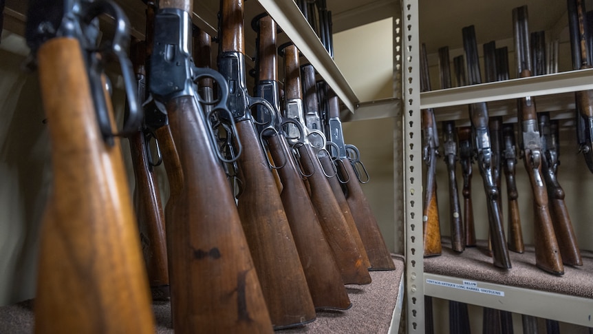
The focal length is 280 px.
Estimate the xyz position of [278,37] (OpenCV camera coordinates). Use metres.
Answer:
(-0.05, -0.38, 0.82)

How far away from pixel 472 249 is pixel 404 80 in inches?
32.8

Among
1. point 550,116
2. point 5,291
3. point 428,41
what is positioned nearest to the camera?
point 5,291

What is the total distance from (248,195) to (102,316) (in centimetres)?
30

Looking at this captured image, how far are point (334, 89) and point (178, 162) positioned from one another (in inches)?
27.1

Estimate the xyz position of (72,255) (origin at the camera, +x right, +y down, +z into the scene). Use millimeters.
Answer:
(-178, 70, 225)

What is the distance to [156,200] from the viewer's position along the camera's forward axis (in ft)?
1.95

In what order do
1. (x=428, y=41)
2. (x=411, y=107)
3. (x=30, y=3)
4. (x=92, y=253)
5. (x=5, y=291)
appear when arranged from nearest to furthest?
(x=92, y=253)
(x=30, y=3)
(x=5, y=291)
(x=411, y=107)
(x=428, y=41)

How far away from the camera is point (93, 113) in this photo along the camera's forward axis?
0.84 ft

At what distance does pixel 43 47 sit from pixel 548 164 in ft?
4.94

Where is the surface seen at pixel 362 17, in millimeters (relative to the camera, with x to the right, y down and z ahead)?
(302, -686, 1300)

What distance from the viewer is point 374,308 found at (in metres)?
0.60

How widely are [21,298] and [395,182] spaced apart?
116 cm

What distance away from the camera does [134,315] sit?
0.78 feet

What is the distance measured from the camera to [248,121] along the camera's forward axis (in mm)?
540

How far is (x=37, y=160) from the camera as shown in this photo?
0.60 metres

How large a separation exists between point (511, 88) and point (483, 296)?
2.27ft

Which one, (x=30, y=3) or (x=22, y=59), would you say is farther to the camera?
(x=22, y=59)

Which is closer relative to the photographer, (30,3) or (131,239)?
(131,239)

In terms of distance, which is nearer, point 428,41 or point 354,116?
point 354,116

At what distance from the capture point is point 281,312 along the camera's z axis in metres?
0.45

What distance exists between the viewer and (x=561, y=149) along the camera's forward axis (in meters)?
1.37

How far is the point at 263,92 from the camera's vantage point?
2.21ft
